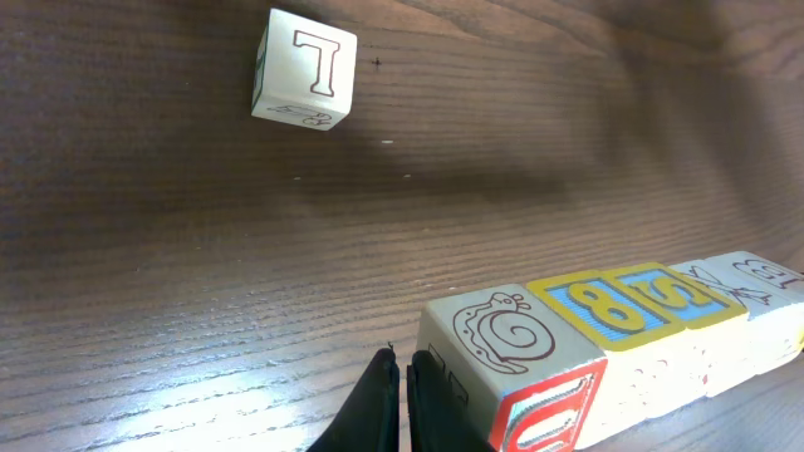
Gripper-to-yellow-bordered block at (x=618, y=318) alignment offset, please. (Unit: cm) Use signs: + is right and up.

(5.2, 1.0)

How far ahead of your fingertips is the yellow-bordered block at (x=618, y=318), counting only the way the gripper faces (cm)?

0.7

